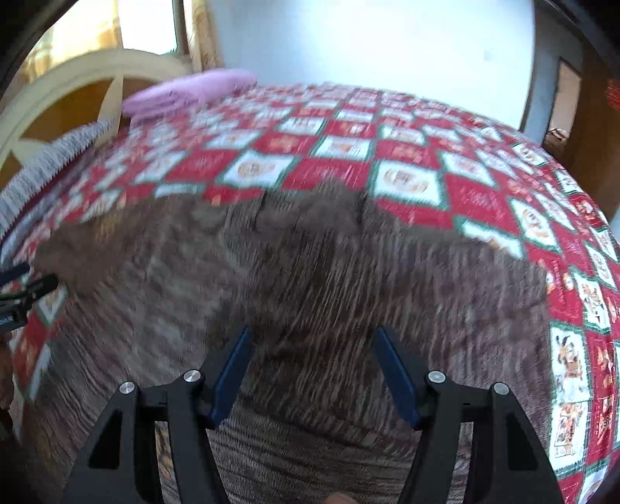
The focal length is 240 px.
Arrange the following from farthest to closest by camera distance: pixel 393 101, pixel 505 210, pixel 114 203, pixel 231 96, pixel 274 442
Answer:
pixel 231 96 > pixel 393 101 > pixel 114 203 > pixel 505 210 > pixel 274 442

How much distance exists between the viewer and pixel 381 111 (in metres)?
0.49

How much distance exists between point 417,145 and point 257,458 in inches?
17.03

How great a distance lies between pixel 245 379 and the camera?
0.393ft

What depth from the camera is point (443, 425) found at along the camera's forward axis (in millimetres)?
47

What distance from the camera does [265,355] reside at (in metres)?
0.13

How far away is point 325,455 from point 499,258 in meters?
0.18

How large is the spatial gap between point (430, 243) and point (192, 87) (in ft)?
3.21

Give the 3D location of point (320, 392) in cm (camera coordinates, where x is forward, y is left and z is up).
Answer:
(11.3, -0.4, -6.6)

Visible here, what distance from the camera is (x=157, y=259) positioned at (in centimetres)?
18.1

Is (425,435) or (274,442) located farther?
(274,442)

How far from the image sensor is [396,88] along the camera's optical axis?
1.34 m

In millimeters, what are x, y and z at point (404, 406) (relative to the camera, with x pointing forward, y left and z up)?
(69, -32, -48)

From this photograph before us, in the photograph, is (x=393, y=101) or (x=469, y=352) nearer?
(x=469, y=352)

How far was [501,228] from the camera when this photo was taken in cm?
19.3

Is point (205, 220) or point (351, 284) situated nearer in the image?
point (351, 284)

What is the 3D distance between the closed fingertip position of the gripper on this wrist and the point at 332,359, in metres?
0.02

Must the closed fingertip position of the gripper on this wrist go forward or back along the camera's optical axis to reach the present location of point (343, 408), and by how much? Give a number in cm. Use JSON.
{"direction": "back", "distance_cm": 2.3}

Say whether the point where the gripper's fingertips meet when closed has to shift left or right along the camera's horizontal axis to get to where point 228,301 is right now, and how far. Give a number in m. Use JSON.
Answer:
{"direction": "left", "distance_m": 0.057}

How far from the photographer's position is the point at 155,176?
30.2 centimetres

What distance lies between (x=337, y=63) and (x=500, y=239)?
1878mm

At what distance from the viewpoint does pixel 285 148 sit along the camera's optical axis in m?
0.33

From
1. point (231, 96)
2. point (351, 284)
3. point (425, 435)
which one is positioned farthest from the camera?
point (231, 96)

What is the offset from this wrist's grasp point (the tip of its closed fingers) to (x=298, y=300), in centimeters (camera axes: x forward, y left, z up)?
(1.8, 0.9, 1.6)

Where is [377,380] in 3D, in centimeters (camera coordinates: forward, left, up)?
(11.3, -3.5, -6.0)

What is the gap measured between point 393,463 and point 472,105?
2154 millimetres

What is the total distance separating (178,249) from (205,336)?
0.09 m
